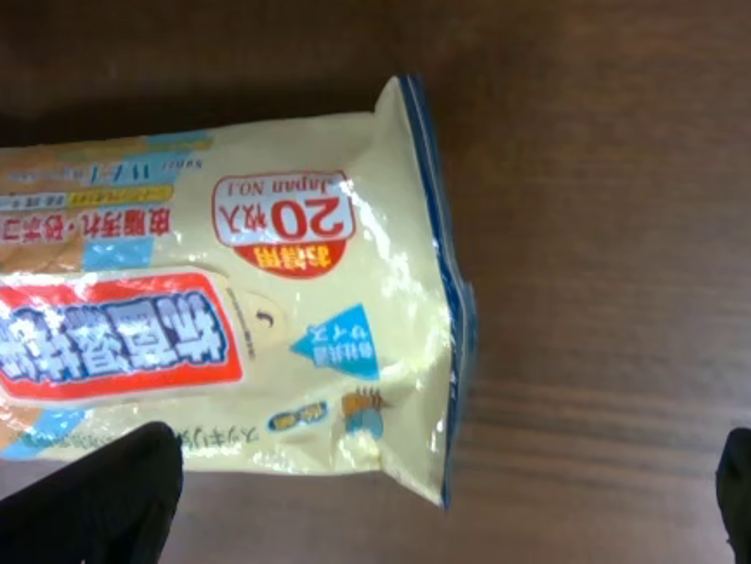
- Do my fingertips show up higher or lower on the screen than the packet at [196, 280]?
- The fingertips are lower in the frame.
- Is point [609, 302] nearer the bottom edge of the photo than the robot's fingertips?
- No.
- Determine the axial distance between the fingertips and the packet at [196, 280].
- About 6.5cm, forward only.
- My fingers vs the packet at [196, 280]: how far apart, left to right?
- My estimate is 7.0cm to the left.
